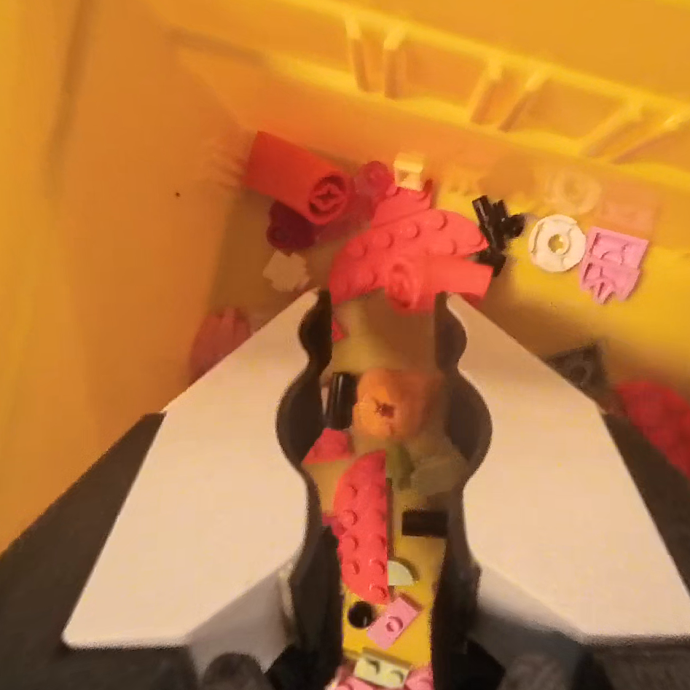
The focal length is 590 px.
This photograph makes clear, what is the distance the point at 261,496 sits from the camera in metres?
0.081

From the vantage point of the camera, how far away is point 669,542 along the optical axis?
0.070 m

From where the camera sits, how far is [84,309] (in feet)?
0.393

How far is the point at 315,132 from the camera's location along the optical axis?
5.95 inches

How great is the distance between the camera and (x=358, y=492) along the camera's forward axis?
175 millimetres

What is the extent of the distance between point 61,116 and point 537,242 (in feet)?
0.391

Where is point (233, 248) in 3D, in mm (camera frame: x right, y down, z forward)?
(-32, -28, 175)

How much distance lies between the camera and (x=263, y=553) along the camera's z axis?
0.072 m

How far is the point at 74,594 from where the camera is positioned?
0.069 meters

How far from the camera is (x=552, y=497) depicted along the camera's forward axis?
78 mm

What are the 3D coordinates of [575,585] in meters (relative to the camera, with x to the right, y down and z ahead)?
(0.027, 0.028, 0.066)

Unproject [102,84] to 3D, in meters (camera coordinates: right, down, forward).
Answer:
(-0.041, -0.045, 0.107)

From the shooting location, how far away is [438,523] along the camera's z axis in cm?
17.1
